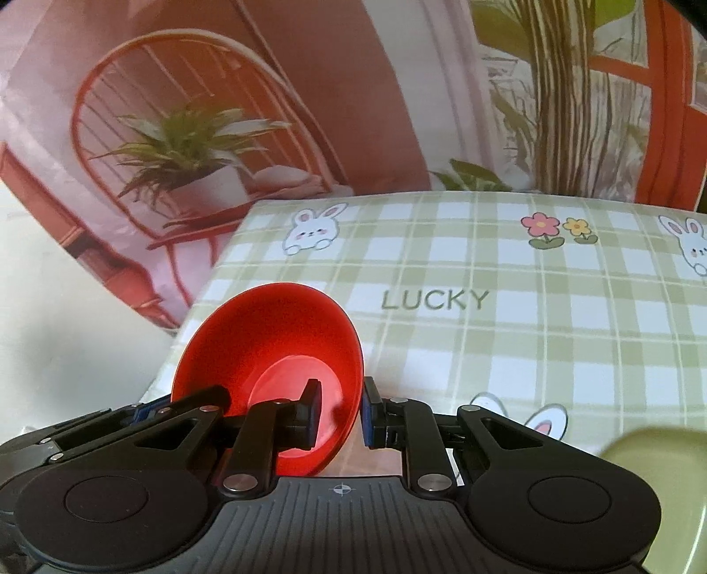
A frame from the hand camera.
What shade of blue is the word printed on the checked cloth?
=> It isn't blue; it's greyish green.
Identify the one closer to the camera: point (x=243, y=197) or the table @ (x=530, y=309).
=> the table @ (x=530, y=309)
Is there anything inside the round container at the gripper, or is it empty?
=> It looks empty.
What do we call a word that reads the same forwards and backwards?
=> A palindrome
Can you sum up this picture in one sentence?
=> A black robotic gripper is around the edge of a red bowl above a green and white checked surface decorated with cartoon bunnies and flowers, with a printed-looking scene of a chair and plants behind it.
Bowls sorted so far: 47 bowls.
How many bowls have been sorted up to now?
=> So far, 47 bowls have been sorted.
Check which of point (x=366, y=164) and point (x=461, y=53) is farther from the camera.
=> point (x=366, y=164)
